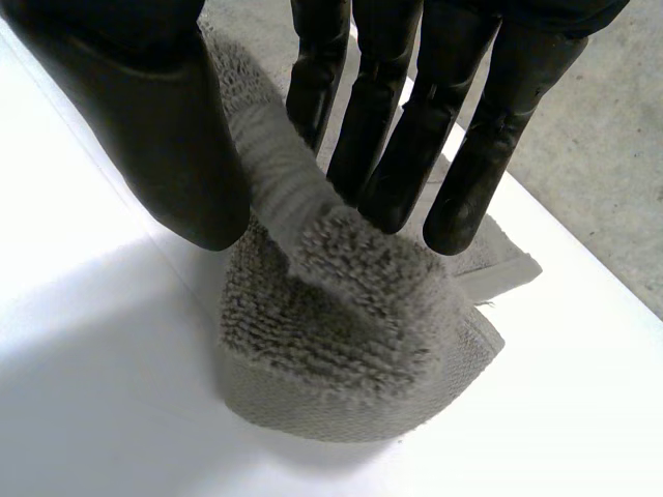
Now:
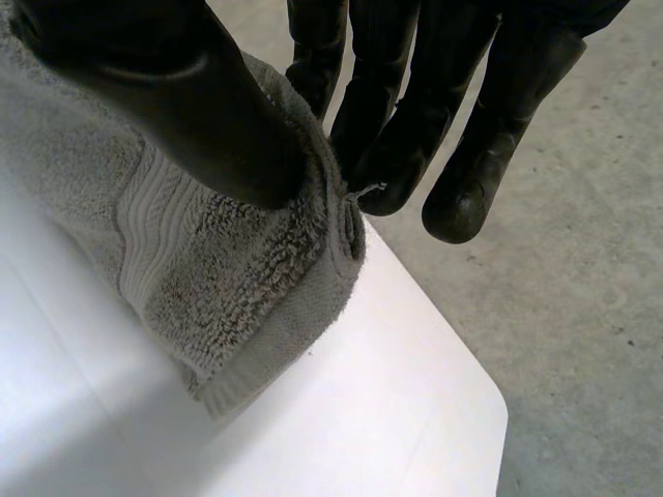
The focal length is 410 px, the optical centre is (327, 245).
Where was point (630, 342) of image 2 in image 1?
out of view
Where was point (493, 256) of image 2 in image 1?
out of view
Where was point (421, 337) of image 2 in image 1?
[613, 304]
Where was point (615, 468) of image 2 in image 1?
out of view
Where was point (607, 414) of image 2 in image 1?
out of view
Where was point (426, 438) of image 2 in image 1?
out of view
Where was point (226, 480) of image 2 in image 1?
out of view
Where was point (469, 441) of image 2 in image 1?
out of view
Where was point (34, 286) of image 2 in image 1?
[128, 193]
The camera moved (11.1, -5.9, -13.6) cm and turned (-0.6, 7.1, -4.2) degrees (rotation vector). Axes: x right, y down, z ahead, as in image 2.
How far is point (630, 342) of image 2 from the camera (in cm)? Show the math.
In image 1: out of view, so can't triangulate
Estimated depth: about 59.1 cm
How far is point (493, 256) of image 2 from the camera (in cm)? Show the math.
In image 1: out of view, so can't triangulate
Estimated depth: about 65.6 cm
